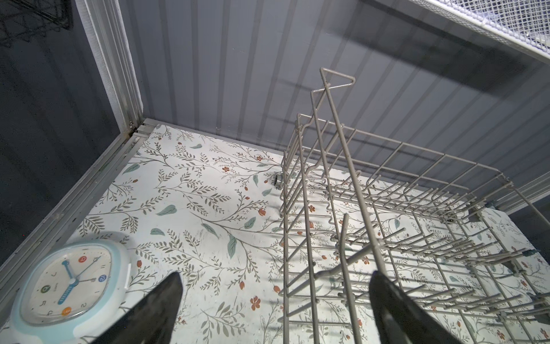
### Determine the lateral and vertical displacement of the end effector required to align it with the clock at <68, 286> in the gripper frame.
24.4 cm to the left; 12.7 cm down.

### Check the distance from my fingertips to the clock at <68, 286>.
28.9 cm.

